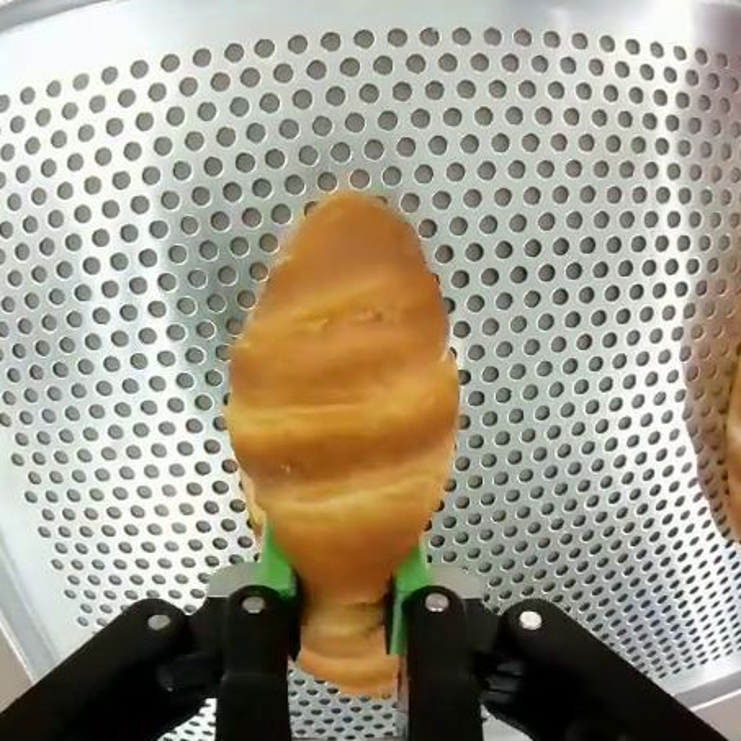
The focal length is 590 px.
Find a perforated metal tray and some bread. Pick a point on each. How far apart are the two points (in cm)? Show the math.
Perforated metal tray: pixel (90, 152), depth ≈ 13.5 cm
Bread: pixel (342, 409), depth ≈ 11.1 cm
Offset in the image plane ≈ 9.0 cm
Depth offset = 13.5 − 11.1 = 2.4 cm
Straight-line distance = √(offset in the image plane² + depth offset²) = √(9.0² + 2.4²) = 9.3 cm
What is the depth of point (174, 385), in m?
0.159
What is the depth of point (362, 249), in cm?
11.3
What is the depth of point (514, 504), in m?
0.178
